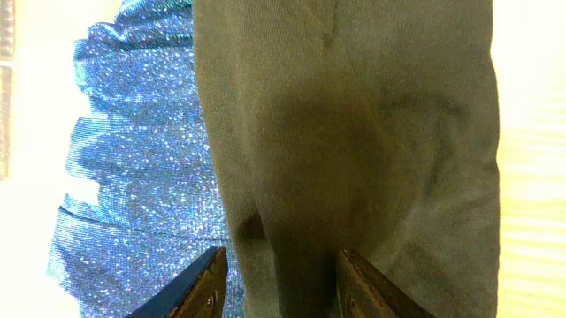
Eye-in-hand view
**I need to center on the blue cloth at pixel (130, 238). Shift left or right?**
Left

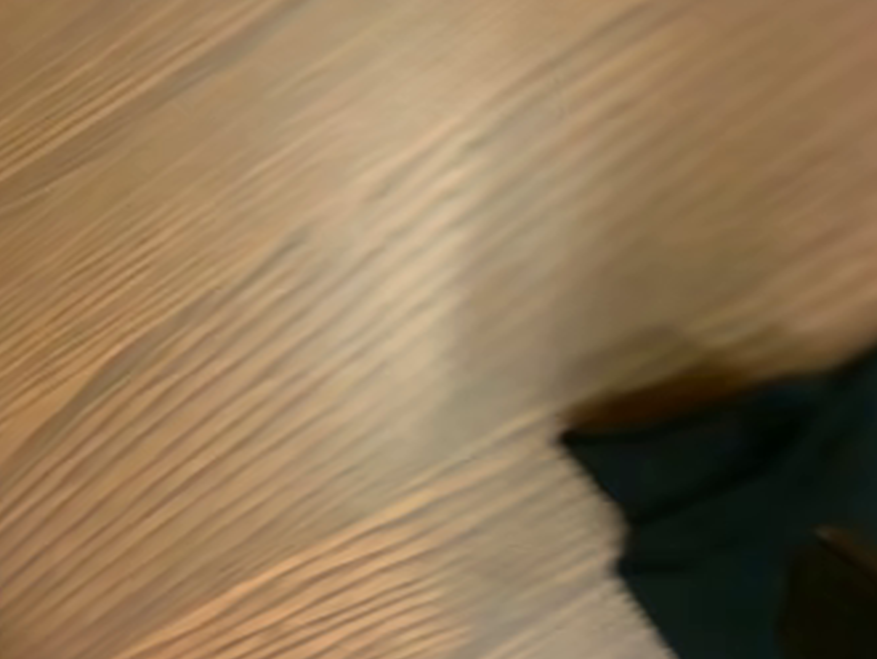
**I need to center on the black garment at pixel (849, 447). Shift left or right?**
Right

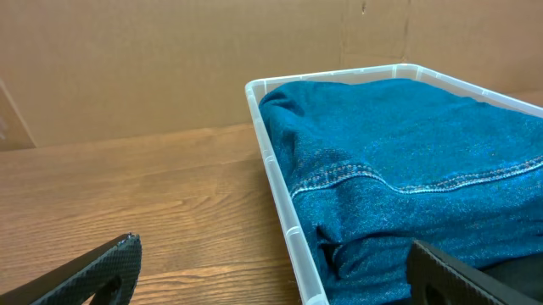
**I need to center on the blue cloth at pixel (410, 160). Shift left or right?**
Right

